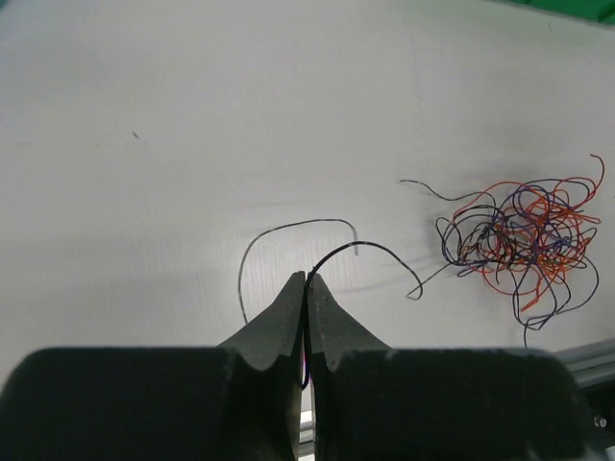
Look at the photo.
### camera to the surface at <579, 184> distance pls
Looks like 0.469 meters.

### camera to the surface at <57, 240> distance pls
Looks like 0.320 meters.

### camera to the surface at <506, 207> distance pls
Looks like 0.436 meters.

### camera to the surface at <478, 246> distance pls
Looks like 0.422 meters.

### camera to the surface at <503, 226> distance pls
Looks like 0.431 meters.

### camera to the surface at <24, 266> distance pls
Looks like 0.313 meters.

